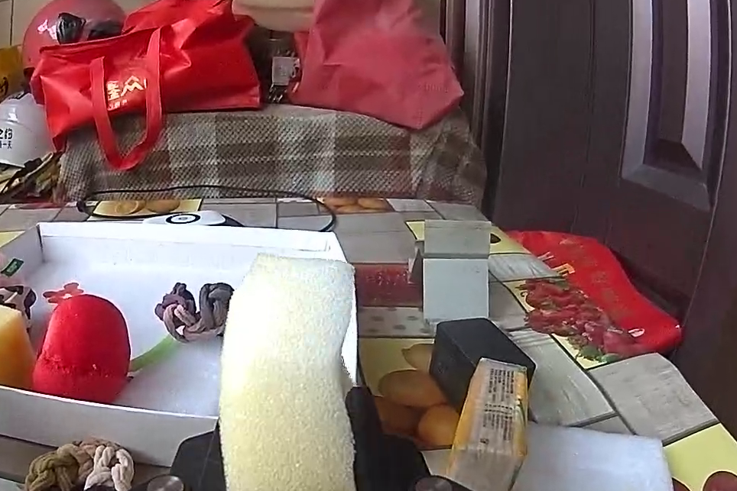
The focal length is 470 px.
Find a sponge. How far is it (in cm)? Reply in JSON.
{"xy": [285, 429], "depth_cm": 8.3}
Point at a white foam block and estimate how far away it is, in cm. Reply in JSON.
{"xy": [608, 474], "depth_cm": 17.7}
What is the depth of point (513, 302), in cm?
38.3
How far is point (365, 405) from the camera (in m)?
0.101
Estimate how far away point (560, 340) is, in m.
0.319
